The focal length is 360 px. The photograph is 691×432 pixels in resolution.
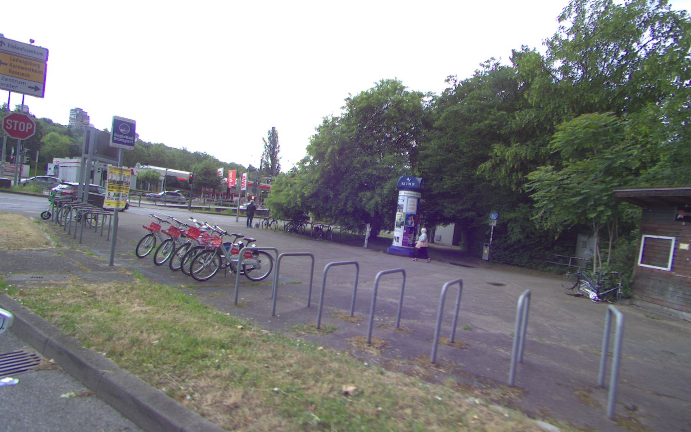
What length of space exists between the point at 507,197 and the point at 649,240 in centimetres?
1098

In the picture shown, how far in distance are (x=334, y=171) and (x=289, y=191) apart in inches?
135

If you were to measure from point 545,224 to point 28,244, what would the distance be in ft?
62.4

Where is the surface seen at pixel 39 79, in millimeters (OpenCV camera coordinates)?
(-11054, -5062, 12750)

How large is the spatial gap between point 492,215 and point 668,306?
11190 mm

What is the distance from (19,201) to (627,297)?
96.5ft

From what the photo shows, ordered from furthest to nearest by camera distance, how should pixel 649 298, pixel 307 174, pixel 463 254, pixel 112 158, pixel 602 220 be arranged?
pixel 463 254, pixel 307 174, pixel 112 158, pixel 602 220, pixel 649 298

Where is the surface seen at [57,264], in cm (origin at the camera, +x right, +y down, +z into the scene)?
(-571, 73, 701)

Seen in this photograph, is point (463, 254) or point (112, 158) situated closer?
point (112, 158)

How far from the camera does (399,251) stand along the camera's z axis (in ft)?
61.2

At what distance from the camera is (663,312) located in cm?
839

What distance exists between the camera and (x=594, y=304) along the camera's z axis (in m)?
9.06

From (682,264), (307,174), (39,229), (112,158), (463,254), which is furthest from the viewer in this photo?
(463,254)

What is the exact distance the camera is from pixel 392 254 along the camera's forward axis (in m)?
18.8

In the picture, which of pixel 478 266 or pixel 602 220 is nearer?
pixel 602 220

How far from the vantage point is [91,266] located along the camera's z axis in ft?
23.8

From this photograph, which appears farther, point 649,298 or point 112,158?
point 112,158

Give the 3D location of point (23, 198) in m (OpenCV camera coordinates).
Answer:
(-20.73, -1.64, 22.75)

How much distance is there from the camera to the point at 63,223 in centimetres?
1260

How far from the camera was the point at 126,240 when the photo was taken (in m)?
11.7

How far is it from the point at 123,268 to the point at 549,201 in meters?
10.9

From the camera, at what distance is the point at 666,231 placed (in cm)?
854

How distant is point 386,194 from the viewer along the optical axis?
20512 mm
